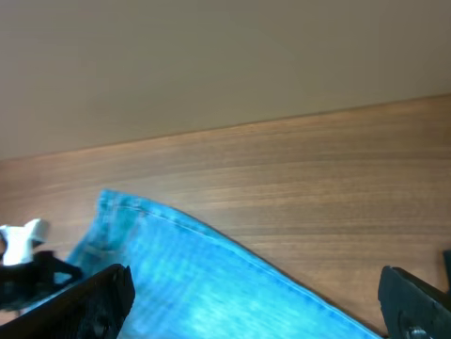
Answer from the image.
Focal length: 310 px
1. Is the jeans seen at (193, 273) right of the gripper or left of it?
Left.
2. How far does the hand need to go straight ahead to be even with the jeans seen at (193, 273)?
314 mm.
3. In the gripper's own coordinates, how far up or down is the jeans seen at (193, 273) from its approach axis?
296 mm down.
